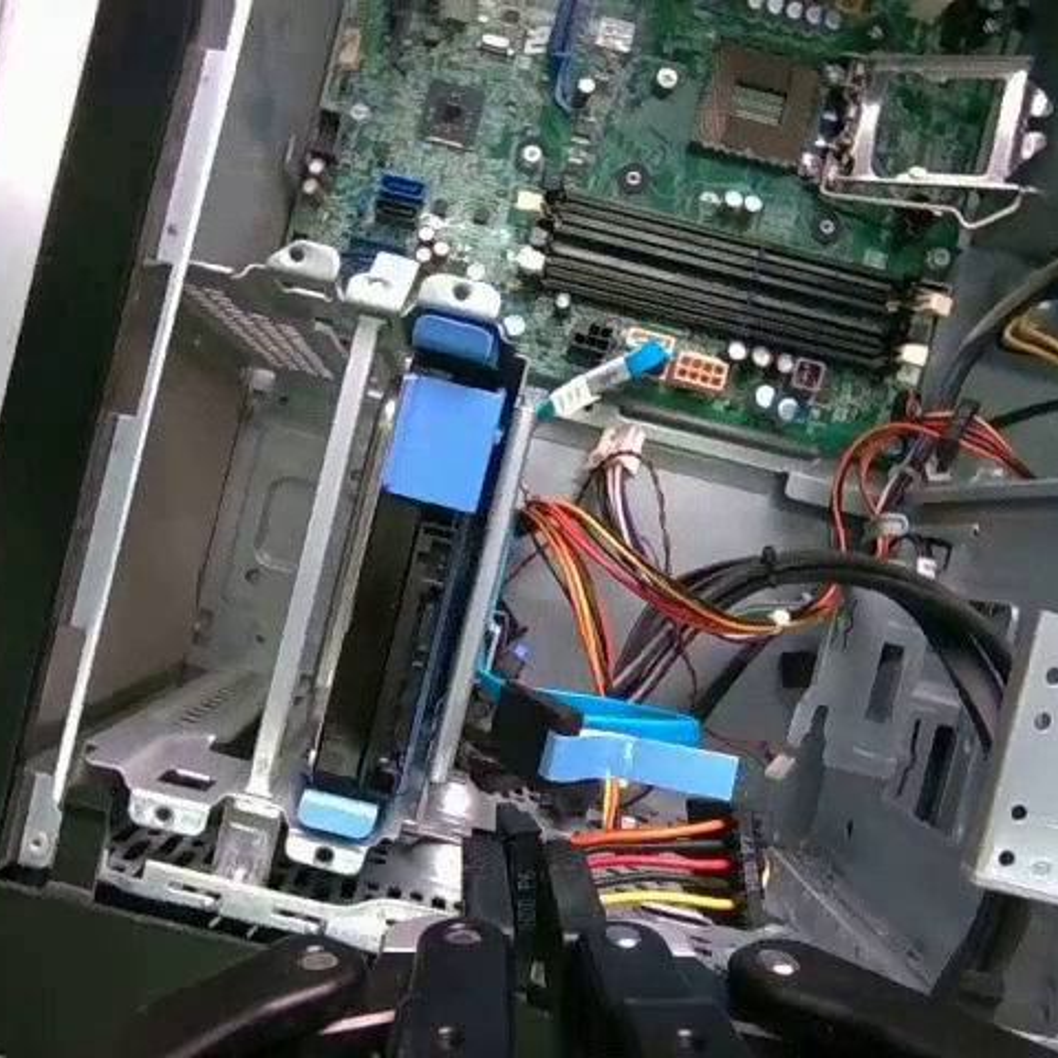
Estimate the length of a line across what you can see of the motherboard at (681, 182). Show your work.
Physical span ~ 24.1 cm
Endpoints: (323, 111), (956, 238)
Span in pixels = sqrt((956 - 323)**2 + (238 - 111)**2) = 646 px
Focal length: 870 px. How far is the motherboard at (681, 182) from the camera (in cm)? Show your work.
Depth = focal length * physical span / span in pixels = 870 * 24.1 / 646 = 32.5 cm
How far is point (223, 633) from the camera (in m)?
0.342
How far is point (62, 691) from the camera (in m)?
0.179
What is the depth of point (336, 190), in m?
0.326
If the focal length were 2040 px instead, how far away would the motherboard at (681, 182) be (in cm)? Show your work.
Depth = focal length * physical span / span in pixels = 2040 * 24.1 / 646 = 76.1 cm
